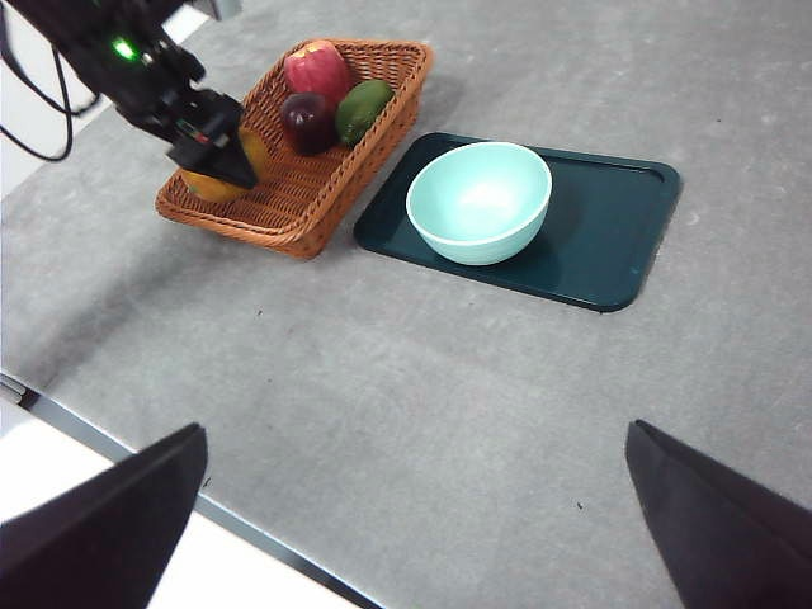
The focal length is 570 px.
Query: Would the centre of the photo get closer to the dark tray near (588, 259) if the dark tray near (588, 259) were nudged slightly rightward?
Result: No.
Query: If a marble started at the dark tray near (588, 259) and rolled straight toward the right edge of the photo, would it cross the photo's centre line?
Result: No.
